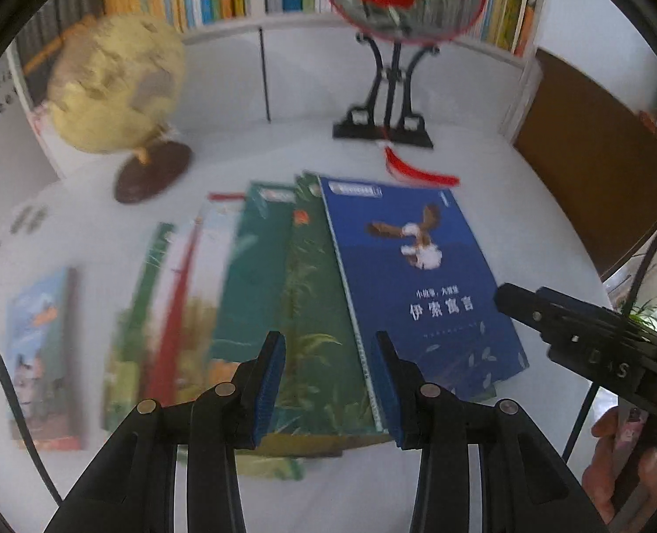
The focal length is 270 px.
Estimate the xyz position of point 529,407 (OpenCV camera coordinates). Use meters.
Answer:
(0.188, 0.131, 0.173)

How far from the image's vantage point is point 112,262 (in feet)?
0.796

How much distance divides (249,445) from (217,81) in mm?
455

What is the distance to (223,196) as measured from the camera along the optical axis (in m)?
0.258

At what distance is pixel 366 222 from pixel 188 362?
0.187 m

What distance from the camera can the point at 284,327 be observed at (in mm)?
180

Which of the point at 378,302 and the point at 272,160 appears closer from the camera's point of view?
the point at 378,302

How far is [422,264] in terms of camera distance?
228 millimetres

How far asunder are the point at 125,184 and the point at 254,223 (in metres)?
0.250

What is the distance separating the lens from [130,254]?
250 mm

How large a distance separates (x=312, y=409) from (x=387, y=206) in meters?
0.194

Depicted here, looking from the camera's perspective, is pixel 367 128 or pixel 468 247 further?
pixel 367 128

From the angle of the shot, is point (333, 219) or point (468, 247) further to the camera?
point (468, 247)

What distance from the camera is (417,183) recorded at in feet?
1.059

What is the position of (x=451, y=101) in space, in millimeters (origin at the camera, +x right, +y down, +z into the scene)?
(230, -307, 396)

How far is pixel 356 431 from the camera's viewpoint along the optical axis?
0.489 ft

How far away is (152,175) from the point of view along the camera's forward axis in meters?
0.303

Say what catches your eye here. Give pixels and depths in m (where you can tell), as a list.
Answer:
- yellow globe [113,82]
- white table [526,223]: 0.302 m
- black stand [390,109]: 0.337 m
- brown cabinet [592,152]
- bird [426,257]: 0.233 m
- separate light-blue book [43,359]
